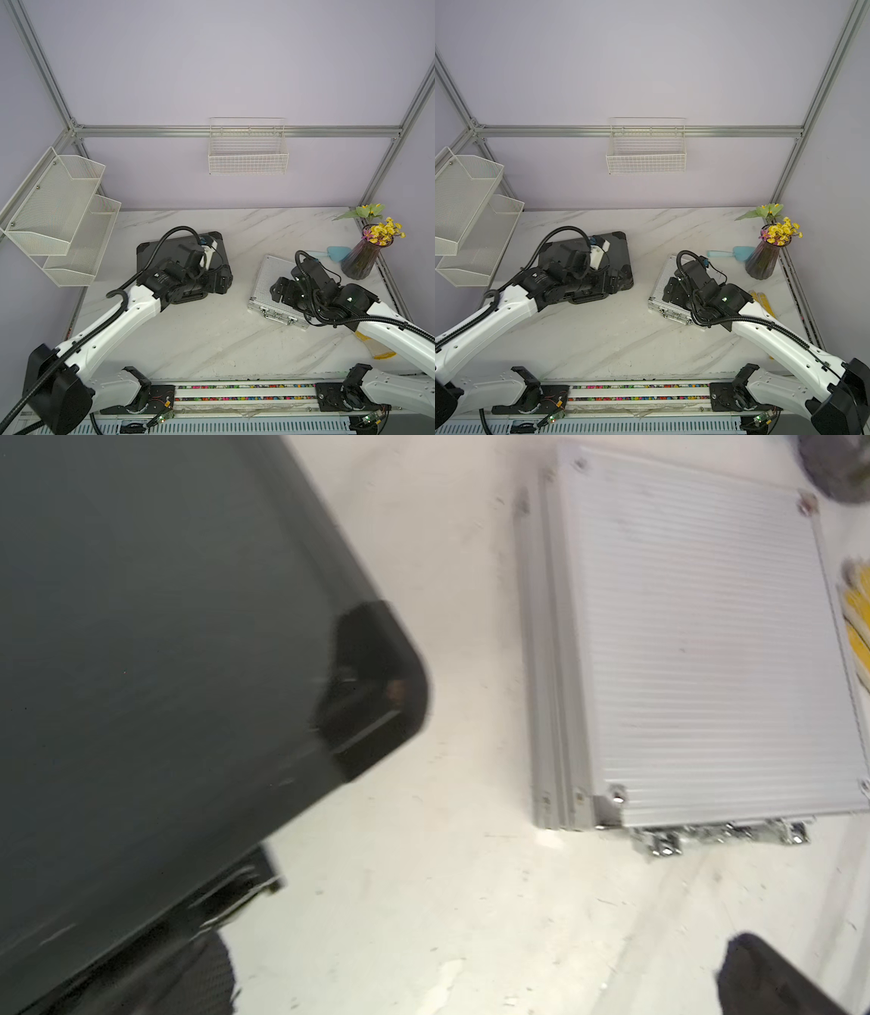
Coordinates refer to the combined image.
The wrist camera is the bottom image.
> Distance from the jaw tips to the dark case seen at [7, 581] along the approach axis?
About 0.089 metres, forward only.
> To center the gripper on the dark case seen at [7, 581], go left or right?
It's left for the dark case seen at [7, 581].
